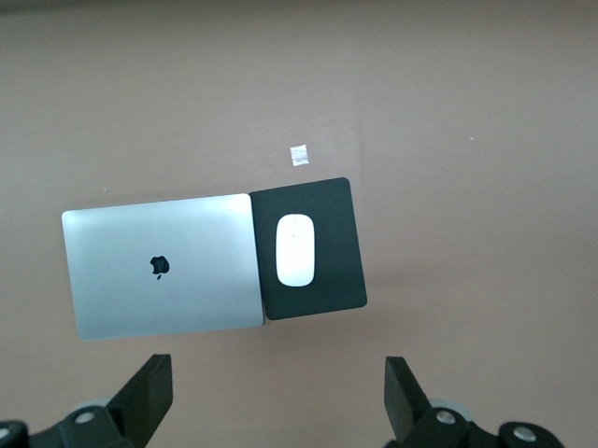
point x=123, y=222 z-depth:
55.8 centimetres.
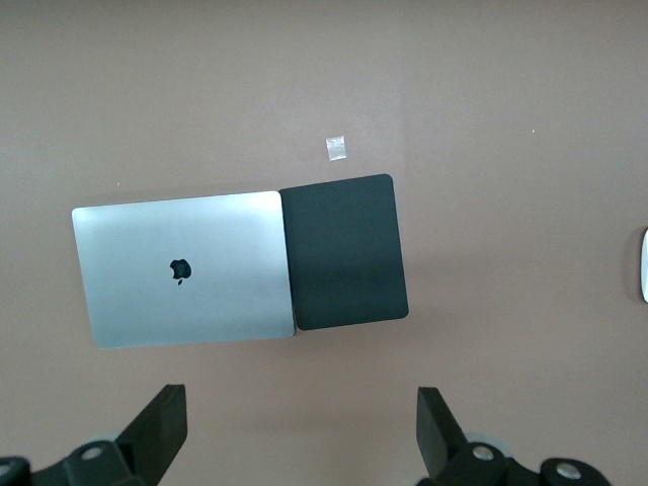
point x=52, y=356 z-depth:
59.8 centimetres.
